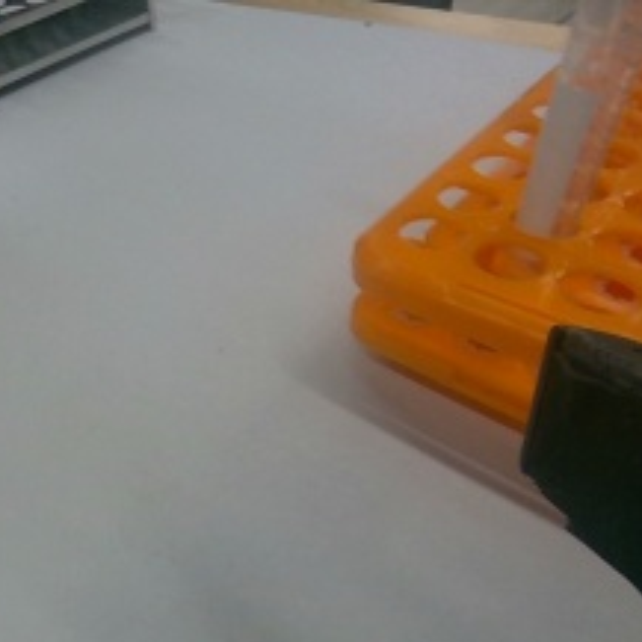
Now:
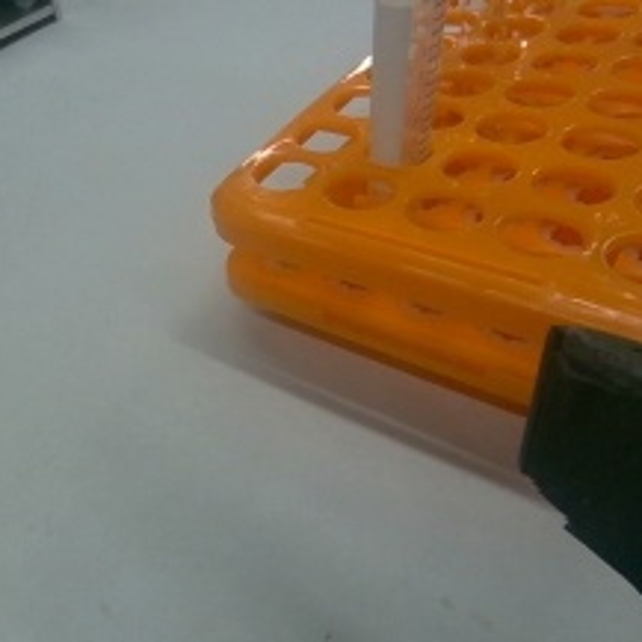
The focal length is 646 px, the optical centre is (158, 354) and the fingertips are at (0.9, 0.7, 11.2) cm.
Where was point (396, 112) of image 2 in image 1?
[555, 184]
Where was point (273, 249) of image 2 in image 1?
[401, 299]
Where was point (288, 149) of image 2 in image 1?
[432, 202]
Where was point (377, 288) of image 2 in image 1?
[506, 352]
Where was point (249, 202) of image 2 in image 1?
[395, 255]
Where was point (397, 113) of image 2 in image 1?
[557, 186]
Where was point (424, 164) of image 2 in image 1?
[575, 237]
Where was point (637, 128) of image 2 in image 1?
out of view
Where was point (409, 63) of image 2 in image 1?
[579, 140]
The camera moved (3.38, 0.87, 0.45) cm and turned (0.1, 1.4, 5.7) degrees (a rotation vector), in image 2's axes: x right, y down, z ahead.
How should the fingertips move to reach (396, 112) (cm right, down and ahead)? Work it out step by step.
Same point in image 1: (555, 184)
Lens distortion: small
With the camera's turn undone = (555, 184) rotated by (-0.1, -1.4, -5.7) degrees = (515, 150)
Parallax in x = 515 - 396 = 119 px
Pixels from centre = 515 - 158 = 357 px
Depth = (focal length · move right - pixels from centre · move ahead) / parallax = (646 · 3.38 - 357 · 0.45) / 119 = (2183.48 - 160.65) / 119 = 2022.83 / 119 = 17.0 cm
Right of the camera = (x - centre x) · depth / focal length = (396 - 158) · 17.0 / 646 = 6.3 cm
Down from the camera = (y - centre y) · depth / focal length = (112 - 354) · 17.0 / 646 = -6.4 cm
From the fingertips = (right, down, depth) - fingertips = (6.3, -6.4, 17.0) - (0.9, 0.7, 11.2) = (5.4, -7.1, 5.8) cm
Between the fingers? no
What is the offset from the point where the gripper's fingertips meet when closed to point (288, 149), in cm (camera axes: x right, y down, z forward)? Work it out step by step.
Same point in image 1: (432, 202)
Lens distortion: small
With the camera's turn undone = (432, 202) rotated by (-0.1, -1.4, -5.7) degrees = (397, 179)
Parallax in x = 397 - 288 = 109 px
Pixels from centre = 397 - 158 = 239 px
Depth = (focal length · move right - pixels from centre · move ahead) / parallax = (646 · 3.38 - 239 · 0.45) / 109 = (2183.48 - 107.55) / 109 = 2075.93 / 109 = 19.0 cm
Right of the camera = (x - centre x) · depth / focal length = (288 - 158) · 19.0 / 646 = 3.8 cm
Down from the camera = (y - centre y) · depth / focal length = (149 - 354) · 19.0 / 646 = -6.0 cm
From the fingertips = (right, down, depth) - fingertips = (3.8, -6.0, 19.0) - (0.9, 0.7, 11.2) = (2.9, -6.7, 7.8) cm
Between the fingers? no
